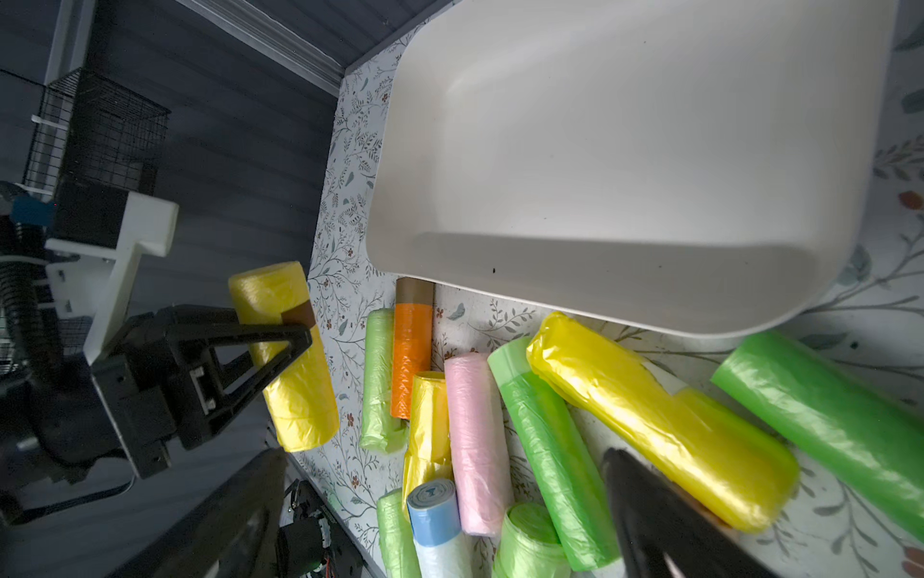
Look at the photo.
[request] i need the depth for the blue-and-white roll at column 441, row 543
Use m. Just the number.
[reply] 0.265
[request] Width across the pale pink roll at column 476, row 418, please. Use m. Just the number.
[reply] 0.048
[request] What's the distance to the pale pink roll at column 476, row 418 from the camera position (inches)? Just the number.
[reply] 10.9
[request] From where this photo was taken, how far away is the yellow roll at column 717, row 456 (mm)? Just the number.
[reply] 169
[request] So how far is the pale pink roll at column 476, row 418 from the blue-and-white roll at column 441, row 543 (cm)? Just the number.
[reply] 9.6
